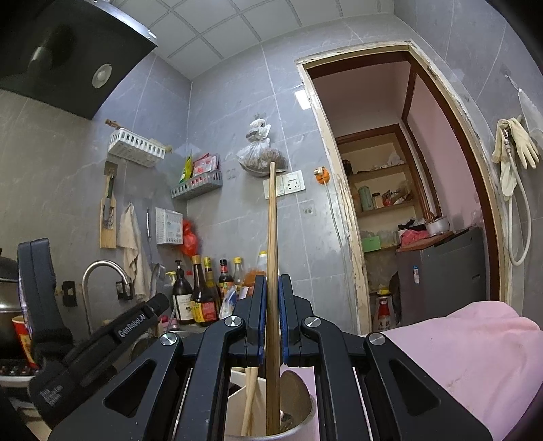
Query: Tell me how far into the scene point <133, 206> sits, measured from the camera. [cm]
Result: 73.2 cm
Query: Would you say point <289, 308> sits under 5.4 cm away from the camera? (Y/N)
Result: N
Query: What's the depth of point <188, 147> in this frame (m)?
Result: 1.103 m
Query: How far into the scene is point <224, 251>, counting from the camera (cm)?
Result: 91.5 cm
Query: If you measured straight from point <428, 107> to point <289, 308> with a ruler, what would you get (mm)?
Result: 1742 mm
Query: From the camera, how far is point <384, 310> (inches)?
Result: 54.6 in
